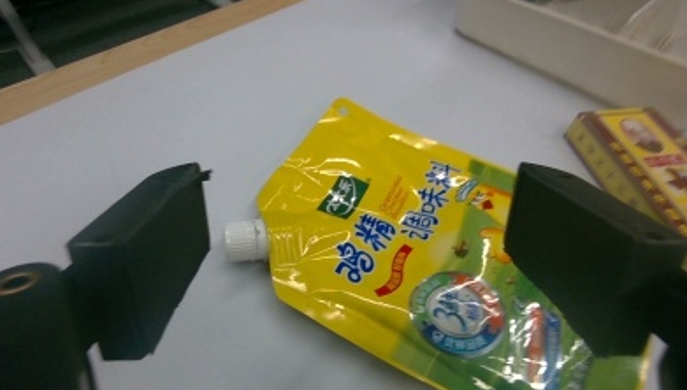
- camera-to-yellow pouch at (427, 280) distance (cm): 19
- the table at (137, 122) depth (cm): 26
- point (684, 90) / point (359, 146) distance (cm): 23
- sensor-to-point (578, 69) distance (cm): 31
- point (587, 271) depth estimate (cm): 8
